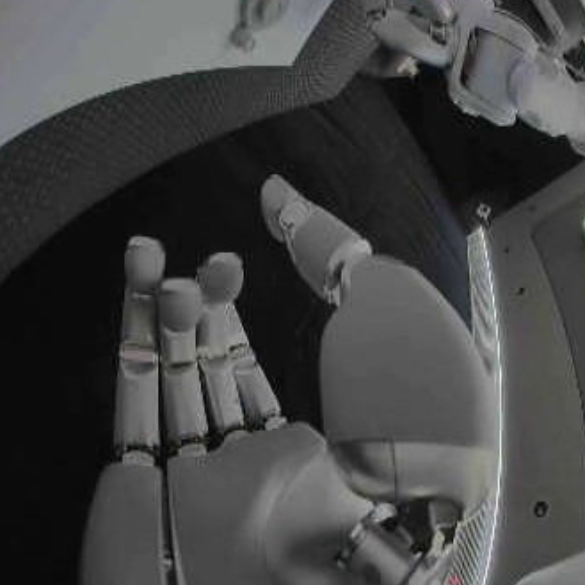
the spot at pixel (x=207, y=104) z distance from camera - 0.256 meters
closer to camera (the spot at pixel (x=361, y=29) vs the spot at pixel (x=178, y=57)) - the spot at pixel (x=178, y=57)
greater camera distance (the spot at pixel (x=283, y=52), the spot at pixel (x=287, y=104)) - the spot at pixel (x=287, y=104)
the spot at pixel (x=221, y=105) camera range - 0.284 meters
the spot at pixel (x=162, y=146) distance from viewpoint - 0.249 meters
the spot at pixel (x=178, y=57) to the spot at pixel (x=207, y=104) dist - 0.098 meters
